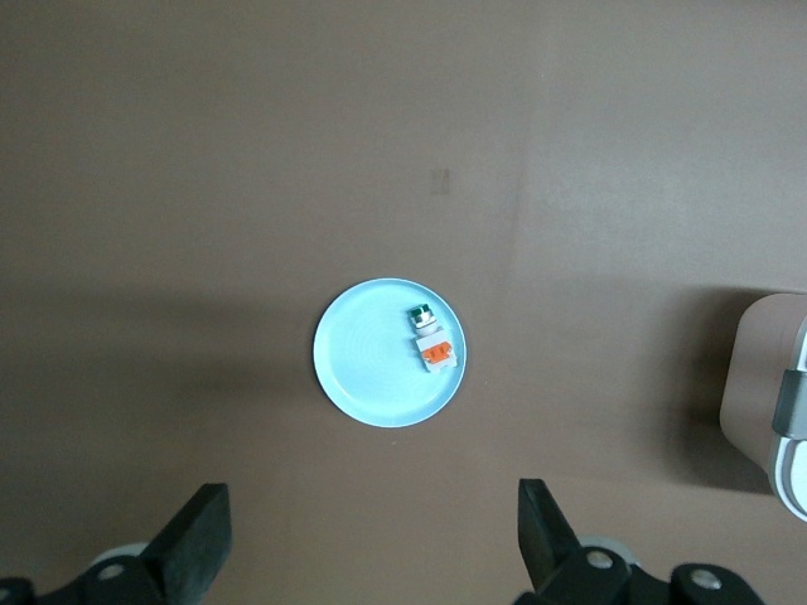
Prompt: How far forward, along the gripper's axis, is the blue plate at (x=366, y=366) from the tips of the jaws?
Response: 43.7 cm in the pointing direction.

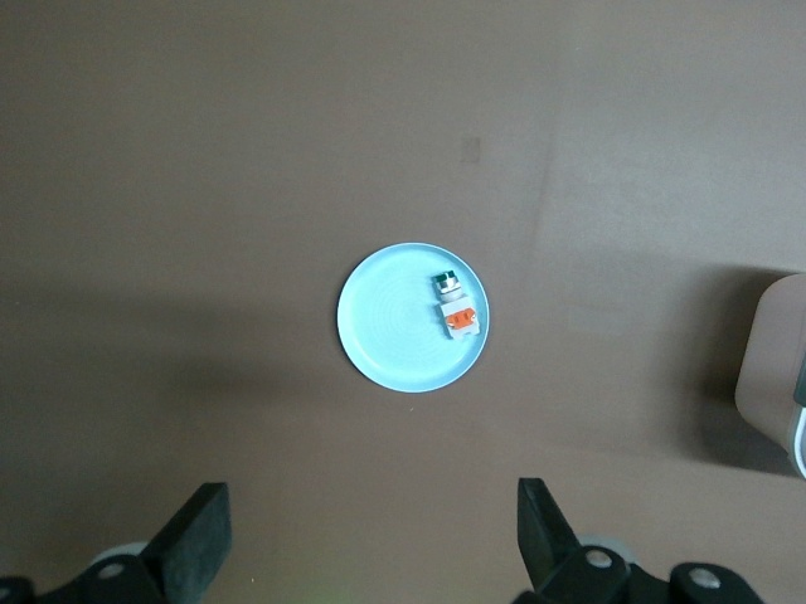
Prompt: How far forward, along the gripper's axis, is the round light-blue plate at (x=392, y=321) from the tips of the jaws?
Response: 44.4 cm in the pointing direction.

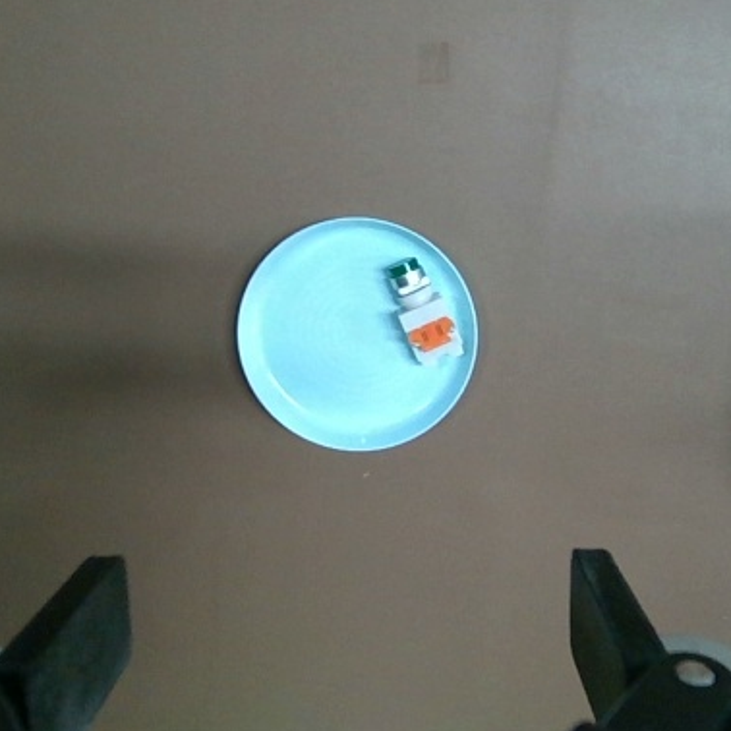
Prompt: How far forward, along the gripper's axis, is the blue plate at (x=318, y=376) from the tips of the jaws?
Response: 42.5 cm in the pointing direction.

